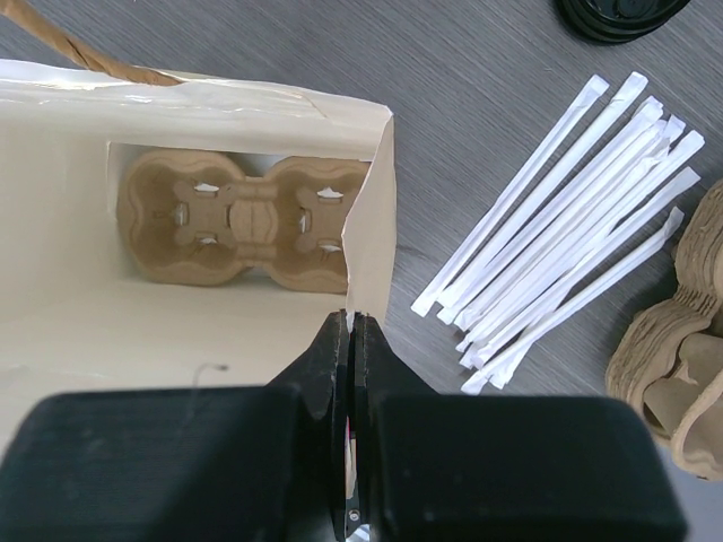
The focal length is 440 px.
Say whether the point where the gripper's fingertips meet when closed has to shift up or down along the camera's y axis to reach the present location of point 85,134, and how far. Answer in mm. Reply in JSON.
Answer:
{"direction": "up", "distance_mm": 103}

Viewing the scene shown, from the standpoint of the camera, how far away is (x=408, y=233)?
0.384m

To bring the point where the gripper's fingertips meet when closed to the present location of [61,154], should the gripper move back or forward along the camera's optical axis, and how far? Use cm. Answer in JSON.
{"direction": "forward", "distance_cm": 11.4}

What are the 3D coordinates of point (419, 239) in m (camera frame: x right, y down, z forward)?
(0.049, -0.027, 0.384)

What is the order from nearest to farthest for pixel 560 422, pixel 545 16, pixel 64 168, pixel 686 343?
pixel 560 422
pixel 64 168
pixel 686 343
pixel 545 16

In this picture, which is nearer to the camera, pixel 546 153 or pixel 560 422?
pixel 560 422

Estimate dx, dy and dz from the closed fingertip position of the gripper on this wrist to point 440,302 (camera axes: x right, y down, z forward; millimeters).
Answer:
(71, 10, 243)

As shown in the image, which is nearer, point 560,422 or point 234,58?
point 560,422

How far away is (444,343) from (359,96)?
227 millimetres

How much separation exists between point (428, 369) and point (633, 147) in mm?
253

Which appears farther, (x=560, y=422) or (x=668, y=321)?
(x=668, y=321)

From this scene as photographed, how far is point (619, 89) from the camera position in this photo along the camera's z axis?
0.348 m

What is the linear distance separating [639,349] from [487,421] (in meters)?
0.365

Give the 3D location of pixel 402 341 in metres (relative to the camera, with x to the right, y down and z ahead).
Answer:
(0.036, 0.065, 0.406)

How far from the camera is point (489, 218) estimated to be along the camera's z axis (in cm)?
37.6

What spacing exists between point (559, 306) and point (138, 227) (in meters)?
0.344

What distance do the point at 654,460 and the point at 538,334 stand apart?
1.255 ft

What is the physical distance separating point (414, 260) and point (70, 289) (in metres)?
0.256

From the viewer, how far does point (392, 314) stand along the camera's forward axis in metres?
0.401

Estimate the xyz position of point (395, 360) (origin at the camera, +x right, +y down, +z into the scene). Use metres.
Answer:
(0.007, 0.020, 0.099)

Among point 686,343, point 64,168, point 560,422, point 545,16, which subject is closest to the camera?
point 560,422

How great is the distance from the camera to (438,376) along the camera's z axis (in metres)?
0.411

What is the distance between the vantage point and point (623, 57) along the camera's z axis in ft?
1.129

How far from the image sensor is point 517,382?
1.337 feet

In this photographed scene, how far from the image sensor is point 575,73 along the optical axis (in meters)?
0.349

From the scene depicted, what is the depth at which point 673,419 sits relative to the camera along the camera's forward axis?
11.72 inches

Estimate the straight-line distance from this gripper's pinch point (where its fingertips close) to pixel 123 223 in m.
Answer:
0.243
